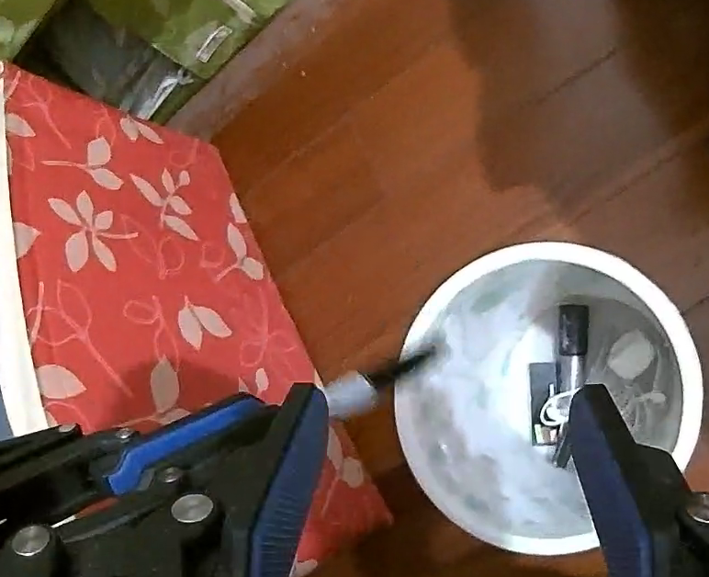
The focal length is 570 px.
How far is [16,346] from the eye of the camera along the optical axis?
1.164 feet

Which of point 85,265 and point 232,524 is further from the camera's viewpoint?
point 85,265

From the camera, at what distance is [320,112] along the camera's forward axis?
0.65 meters

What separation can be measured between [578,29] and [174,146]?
46.3 centimetres

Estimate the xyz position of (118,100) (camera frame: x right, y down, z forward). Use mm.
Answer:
(-358, -269, 757)

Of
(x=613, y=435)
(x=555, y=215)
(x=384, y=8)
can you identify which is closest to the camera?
(x=613, y=435)

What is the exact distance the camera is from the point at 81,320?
0.39 m

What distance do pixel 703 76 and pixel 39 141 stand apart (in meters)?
0.61

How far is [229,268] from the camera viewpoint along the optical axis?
0.59 meters

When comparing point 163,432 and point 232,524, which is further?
point 163,432

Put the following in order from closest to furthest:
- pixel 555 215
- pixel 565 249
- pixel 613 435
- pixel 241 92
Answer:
pixel 613 435 → pixel 565 249 → pixel 555 215 → pixel 241 92

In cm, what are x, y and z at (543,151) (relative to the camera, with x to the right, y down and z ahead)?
(17.6, -13.0, 50.1)

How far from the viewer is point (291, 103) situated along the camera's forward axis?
67.4 centimetres

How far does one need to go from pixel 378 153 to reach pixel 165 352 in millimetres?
308

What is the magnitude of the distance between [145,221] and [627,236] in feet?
1.45

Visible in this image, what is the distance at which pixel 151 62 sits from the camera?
72.1 centimetres

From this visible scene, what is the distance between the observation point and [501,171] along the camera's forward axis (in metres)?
0.52

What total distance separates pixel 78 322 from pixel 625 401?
17.06 inches

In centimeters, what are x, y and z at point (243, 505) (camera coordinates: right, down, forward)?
(-1.8, 3.4, 8.3)

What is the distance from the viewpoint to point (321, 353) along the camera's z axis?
0.61 metres

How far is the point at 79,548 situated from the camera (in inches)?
3.00

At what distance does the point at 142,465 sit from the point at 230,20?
2.201 ft
